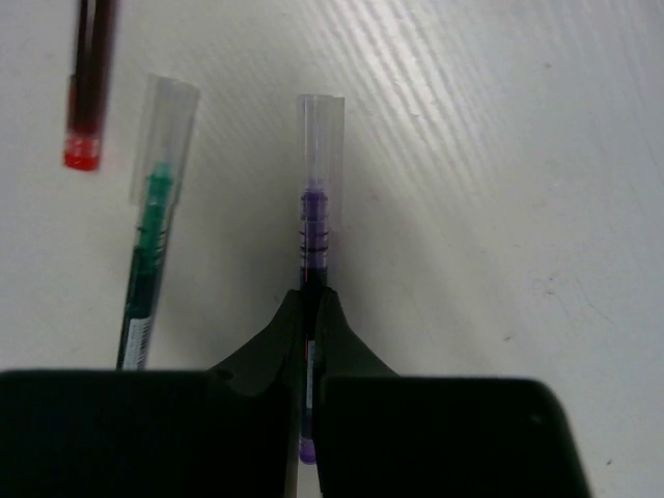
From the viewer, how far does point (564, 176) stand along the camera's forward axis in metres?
0.137

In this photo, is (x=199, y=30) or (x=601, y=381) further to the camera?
(x=601, y=381)

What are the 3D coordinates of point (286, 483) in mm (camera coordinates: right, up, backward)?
(-9, -46, -81)

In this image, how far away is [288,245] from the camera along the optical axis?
145mm

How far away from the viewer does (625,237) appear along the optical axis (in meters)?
0.143

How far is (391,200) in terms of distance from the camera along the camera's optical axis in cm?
14.0

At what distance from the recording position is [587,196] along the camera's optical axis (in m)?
0.139

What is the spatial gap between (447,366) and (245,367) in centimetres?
10.5

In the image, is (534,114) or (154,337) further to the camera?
(154,337)

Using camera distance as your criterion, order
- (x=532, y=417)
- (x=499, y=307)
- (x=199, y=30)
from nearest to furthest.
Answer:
1. (x=532, y=417)
2. (x=199, y=30)
3. (x=499, y=307)

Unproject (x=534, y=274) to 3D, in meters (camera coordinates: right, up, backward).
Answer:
(0.074, -0.007, -0.148)

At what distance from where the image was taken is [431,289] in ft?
0.493

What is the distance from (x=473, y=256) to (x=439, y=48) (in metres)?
0.070

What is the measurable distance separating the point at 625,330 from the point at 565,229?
0.050 metres

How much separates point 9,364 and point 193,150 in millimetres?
118

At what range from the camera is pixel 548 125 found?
0.431 ft

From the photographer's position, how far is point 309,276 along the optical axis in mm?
144

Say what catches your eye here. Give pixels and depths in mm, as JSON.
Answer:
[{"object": "purple pen", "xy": [316, 198], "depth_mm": 139}]
